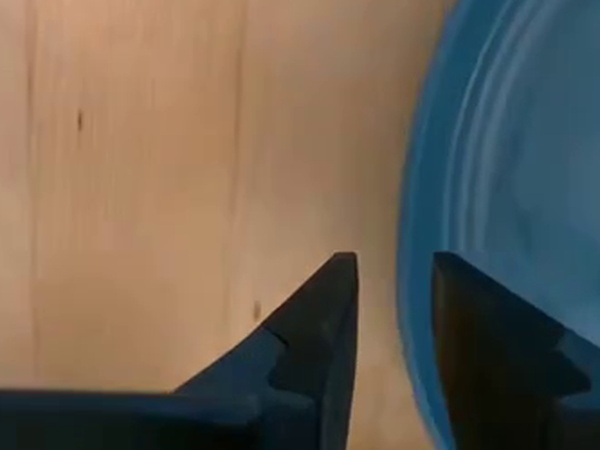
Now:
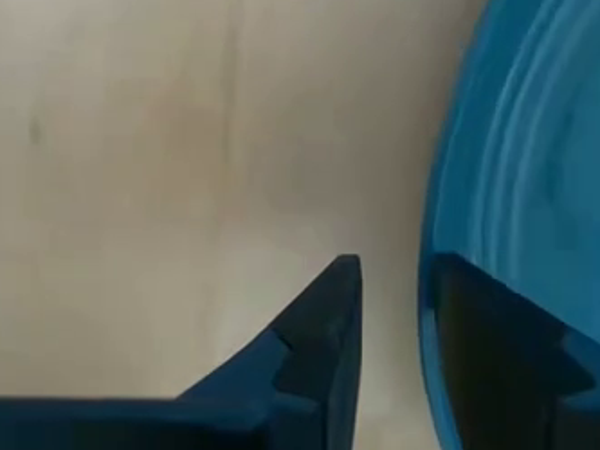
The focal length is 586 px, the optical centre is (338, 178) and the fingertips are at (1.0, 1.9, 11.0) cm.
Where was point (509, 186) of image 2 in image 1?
[472, 187]
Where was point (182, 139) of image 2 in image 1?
[199, 132]
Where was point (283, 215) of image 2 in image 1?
[284, 201]
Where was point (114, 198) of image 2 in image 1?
[145, 184]
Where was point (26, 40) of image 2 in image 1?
[68, 43]
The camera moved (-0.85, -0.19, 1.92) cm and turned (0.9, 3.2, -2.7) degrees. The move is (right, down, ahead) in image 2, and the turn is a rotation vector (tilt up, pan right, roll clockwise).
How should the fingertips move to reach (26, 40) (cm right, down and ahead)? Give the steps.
Match in image 1: (68, 43)
Lens distortion: small
With the camera's turn undone = (68, 43) rotated by (-0.9, -3.2, 2.7) degrees = (35, 35)
Parallax in x = 35 - 26 = 9 px, too small to triangulate
Depth by eye: about 10.6 cm
Right of the camera = (x - centre x) * depth / focal length = (26 - 338) * 10.6 / 586 = -5.6 cm
Down from the camera = (y - centre y) * depth / focal length = (40 - 178) * 10.6 / 586 = -2.5 cm
Offset = (right, down, depth) - fingertips = (-5.6, -2.5, 10.6) - (1.0, 1.9, 11.0) = (-6.6, -4.4, -0.4) cm
Would the fingertips close on that exact spot? no
